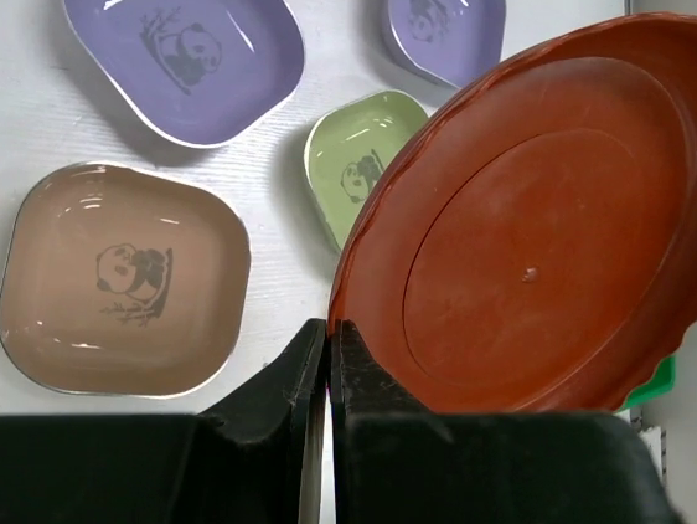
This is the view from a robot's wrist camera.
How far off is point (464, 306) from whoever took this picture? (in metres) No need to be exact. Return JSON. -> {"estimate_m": 0.16}
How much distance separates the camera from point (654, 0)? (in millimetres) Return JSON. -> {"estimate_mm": 722}
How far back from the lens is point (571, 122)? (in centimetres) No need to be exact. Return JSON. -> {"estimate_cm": 15}
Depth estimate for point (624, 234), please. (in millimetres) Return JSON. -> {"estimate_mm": 183}
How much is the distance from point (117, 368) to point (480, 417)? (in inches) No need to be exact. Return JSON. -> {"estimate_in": 13}
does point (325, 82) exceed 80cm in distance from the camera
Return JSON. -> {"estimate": false}
